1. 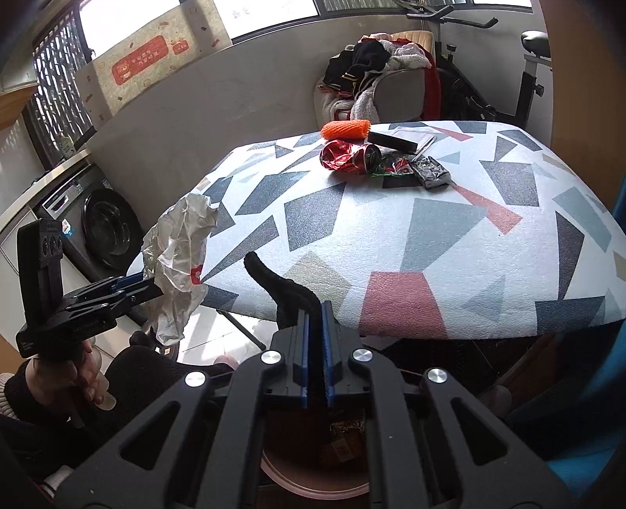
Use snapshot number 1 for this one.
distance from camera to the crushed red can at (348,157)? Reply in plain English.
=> It's about 0.386 m away.
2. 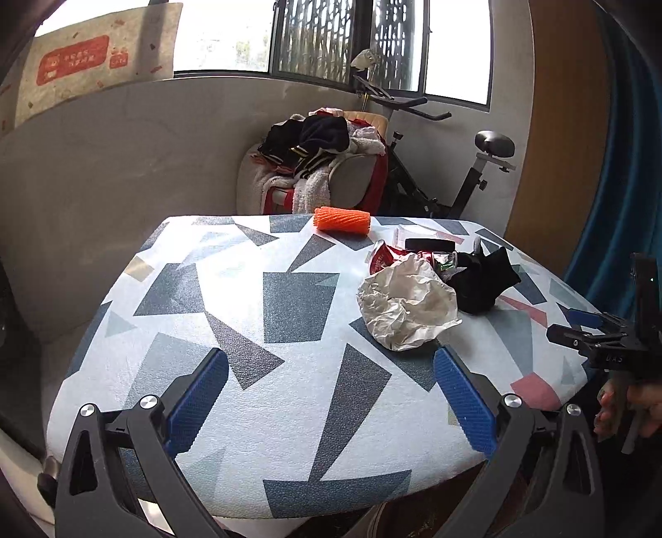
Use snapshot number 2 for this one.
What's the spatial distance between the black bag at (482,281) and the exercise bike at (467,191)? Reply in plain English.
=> 0.919 m or so.
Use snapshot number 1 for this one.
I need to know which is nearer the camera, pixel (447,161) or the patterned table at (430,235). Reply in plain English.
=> The patterned table at (430,235) is the nearer one.
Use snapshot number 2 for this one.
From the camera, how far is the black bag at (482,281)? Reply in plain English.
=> Roughly 0.334 m.
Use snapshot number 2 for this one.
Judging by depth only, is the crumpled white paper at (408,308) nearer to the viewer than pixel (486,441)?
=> no
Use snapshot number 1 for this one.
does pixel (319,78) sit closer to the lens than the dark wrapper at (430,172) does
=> no
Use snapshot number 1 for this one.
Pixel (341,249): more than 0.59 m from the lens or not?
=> no
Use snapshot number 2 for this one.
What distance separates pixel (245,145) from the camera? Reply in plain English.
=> Looks like 1.087 m.
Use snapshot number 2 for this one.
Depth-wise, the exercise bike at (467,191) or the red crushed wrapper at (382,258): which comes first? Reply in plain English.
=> The red crushed wrapper is in front.
